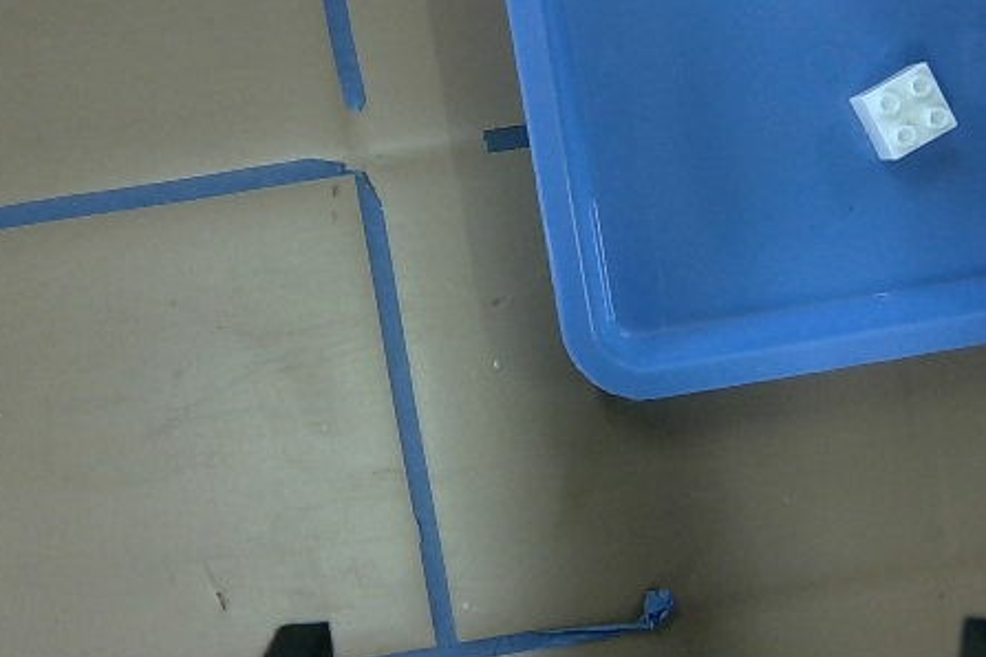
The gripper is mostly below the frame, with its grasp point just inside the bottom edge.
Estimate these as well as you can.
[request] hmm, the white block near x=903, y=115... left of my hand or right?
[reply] Right, that's it.
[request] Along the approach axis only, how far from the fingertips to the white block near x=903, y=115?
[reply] About 0.302 meters, forward only.
